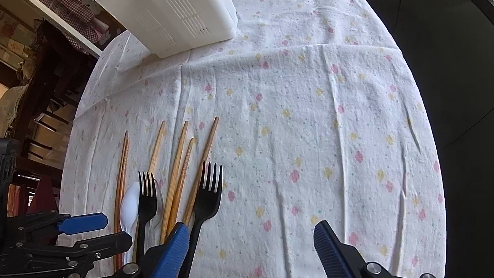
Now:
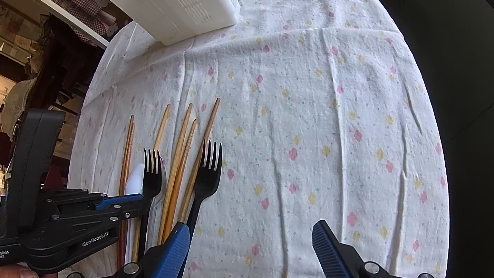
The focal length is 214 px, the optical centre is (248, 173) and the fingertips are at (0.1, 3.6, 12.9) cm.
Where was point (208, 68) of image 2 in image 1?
[206, 84]
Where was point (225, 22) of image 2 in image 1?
[223, 36]
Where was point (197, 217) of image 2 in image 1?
[198, 239]
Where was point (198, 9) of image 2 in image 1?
[196, 21]
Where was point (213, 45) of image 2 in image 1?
[211, 59]
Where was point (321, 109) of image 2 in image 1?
[322, 130]
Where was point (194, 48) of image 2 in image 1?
[191, 62]
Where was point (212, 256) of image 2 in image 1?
out of view
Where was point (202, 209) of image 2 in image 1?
[202, 231]
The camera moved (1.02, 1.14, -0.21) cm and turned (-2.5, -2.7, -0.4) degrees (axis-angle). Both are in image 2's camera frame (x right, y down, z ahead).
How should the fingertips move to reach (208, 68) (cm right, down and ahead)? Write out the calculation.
Same point in image 1: (206, 84)
Lens distortion: too large to triangulate
Estimated depth ≈ 23.7 cm
Right of the camera ≈ -4.9 cm
Down from the camera ≈ -12.9 cm
From the fingertips = (right, down, depth) − fingertips = (-4.9, -12.9, 23.7) − (0.1, 3.6, 12.9) = (-5.0, -16.5, 10.8) cm
Between the fingers? no
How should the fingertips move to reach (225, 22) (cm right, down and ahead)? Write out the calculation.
Same point in image 1: (223, 36)
Lens distortion: too large to triangulate
Estimated depth ≈ 23.7 cm
Right of the camera ≈ -3.1 cm
Down from the camera ≈ -20.6 cm
From the fingertips = (right, down, depth) − fingertips = (-3.1, -20.6, 23.7) − (0.1, 3.6, 12.9) = (-3.2, -24.2, 10.8) cm
Between the fingers? no
